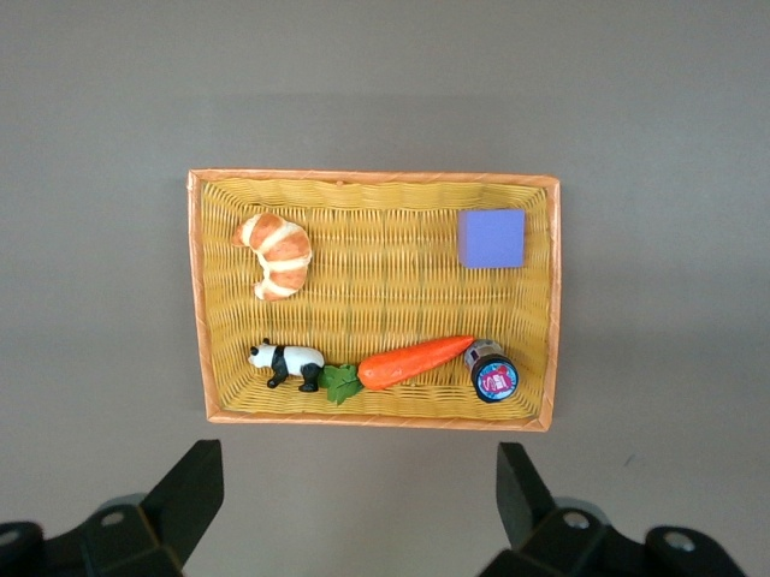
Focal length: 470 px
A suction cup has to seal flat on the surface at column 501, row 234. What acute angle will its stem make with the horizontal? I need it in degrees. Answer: 90 deg
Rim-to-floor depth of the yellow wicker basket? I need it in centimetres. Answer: 6.3 centimetres
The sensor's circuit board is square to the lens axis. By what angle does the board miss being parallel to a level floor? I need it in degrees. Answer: 8 deg
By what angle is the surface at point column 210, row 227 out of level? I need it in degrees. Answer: 67 deg
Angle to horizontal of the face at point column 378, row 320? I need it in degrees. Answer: 0 deg
